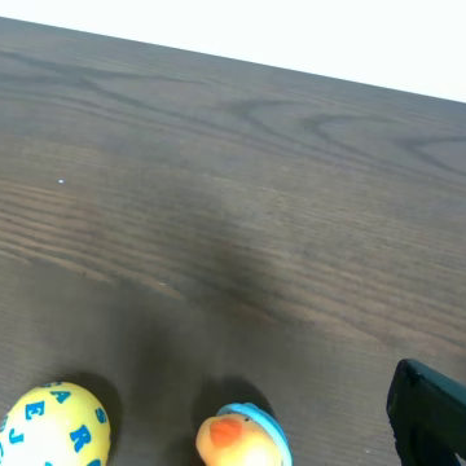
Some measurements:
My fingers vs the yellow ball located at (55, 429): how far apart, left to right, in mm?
Left: 70 mm
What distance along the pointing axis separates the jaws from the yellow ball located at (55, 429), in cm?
Around 8.9 cm
